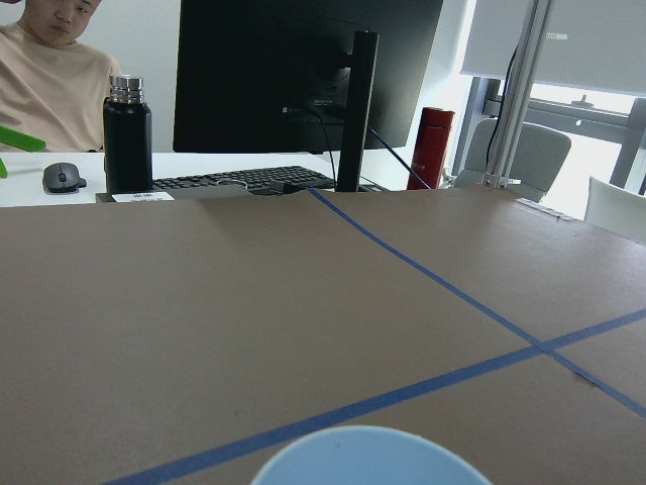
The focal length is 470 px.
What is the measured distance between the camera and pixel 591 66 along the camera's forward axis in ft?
6.041

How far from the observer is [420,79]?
3.065 ft

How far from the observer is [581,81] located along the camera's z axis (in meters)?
1.877

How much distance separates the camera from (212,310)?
1.183 ft

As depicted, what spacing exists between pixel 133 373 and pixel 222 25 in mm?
516

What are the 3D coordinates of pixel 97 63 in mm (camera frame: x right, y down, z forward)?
(-659, -518, 1356)

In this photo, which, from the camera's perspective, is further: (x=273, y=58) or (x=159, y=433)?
(x=273, y=58)

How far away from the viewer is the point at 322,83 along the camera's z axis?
779 millimetres

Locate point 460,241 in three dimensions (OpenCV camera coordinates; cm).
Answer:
(17.1, 0.1, 57.9)

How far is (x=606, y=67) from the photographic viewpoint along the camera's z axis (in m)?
1.805

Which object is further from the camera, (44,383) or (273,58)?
(273,58)

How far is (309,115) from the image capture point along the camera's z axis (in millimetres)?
789

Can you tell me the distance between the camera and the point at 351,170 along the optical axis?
0.778 metres

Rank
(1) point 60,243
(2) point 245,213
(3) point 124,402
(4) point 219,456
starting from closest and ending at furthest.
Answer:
(4) point 219,456 → (3) point 124,402 → (1) point 60,243 → (2) point 245,213

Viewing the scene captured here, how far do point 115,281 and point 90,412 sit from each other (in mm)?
152

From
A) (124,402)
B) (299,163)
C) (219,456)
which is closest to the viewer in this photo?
(219,456)

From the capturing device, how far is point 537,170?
194.8cm

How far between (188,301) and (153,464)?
0.157 metres

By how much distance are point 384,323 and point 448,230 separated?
27.8 centimetres

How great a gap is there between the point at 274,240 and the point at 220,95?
28.9 centimetres

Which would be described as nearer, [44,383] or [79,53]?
[44,383]

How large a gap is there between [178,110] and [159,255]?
0.293 meters

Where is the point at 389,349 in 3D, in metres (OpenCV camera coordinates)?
(0.048, 0.080, 0.342)
